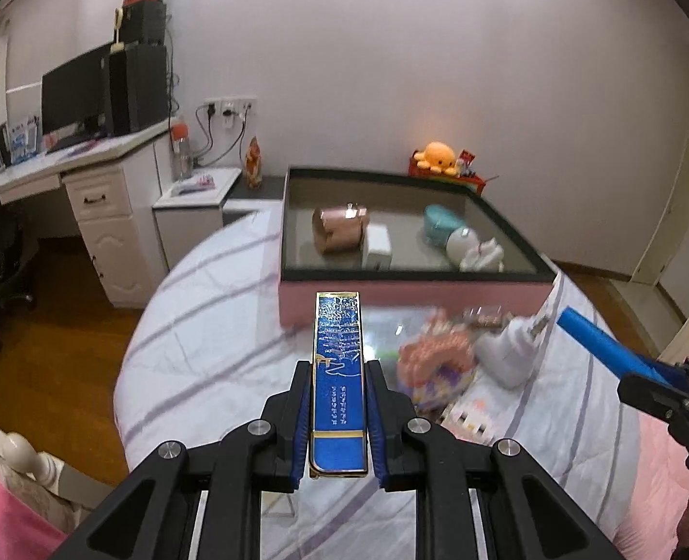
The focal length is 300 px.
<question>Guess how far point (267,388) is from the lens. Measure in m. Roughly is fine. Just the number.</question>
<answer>0.19</answer>
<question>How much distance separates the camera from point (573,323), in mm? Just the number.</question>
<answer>135</answer>
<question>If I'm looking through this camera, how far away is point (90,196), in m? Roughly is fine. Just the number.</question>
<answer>0.75</answer>
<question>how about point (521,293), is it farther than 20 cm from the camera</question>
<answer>Yes.</answer>
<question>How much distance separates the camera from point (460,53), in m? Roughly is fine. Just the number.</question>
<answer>1.01</answer>
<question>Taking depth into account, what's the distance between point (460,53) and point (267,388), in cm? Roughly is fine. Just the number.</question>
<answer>152</answer>
